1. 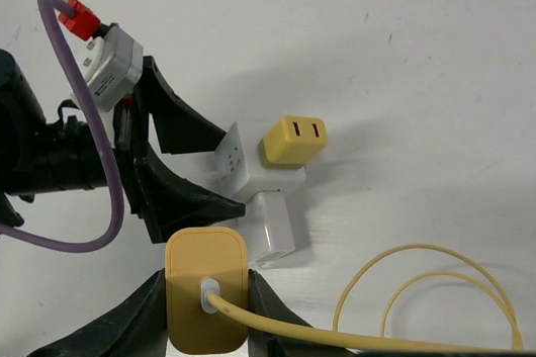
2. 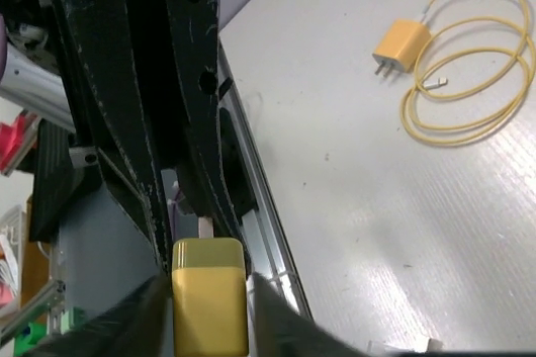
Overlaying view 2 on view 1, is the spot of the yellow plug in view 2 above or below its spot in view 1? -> above
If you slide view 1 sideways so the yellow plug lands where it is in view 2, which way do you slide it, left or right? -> right
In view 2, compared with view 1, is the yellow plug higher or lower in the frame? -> higher
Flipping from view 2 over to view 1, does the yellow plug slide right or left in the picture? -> left
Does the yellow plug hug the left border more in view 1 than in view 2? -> yes
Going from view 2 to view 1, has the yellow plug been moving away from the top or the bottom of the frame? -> the top
